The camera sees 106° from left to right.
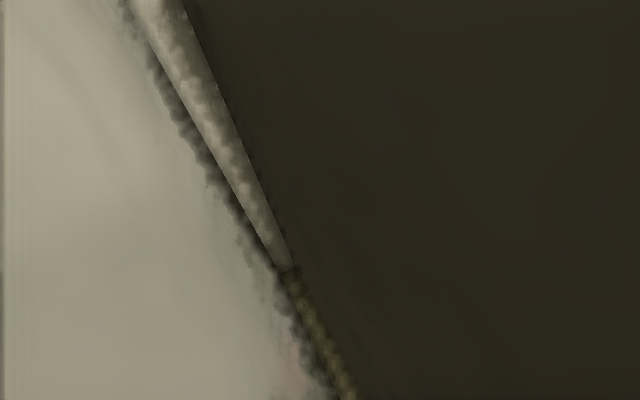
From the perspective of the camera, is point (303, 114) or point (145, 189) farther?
point (303, 114)

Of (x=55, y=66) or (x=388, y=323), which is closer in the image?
(x=55, y=66)

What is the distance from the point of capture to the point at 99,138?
0.348 feet

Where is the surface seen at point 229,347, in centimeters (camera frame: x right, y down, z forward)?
(-5.0, 8.1, 13.4)

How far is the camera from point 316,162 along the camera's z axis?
7.21 inches

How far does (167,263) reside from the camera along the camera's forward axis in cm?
11.1

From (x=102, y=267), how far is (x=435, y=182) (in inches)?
4.08

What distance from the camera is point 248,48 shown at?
210mm

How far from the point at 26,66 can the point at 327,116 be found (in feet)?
0.370

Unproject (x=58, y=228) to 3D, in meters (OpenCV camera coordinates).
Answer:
(-0.066, 0.007, 0.062)

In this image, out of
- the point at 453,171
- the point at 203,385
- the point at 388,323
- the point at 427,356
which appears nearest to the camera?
the point at 453,171

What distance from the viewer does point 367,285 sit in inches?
8.27

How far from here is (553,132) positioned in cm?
4.6

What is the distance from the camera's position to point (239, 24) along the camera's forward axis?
0.202 metres

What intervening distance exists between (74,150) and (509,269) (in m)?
0.144

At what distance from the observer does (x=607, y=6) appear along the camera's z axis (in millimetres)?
34

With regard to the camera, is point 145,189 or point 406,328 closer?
point 145,189

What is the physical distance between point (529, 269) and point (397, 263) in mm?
74

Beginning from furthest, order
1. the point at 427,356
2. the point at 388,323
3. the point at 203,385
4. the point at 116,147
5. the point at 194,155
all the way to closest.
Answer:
1. the point at 194,155
2. the point at 388,323
3. the point at 427,356
4. the point at 116,147
5. the point at 203,385

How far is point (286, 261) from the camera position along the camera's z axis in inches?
56.30

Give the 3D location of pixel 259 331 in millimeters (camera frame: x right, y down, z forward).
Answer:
(-55, 119, 221)

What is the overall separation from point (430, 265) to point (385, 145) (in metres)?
0.055

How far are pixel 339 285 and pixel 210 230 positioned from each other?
0.195 metres
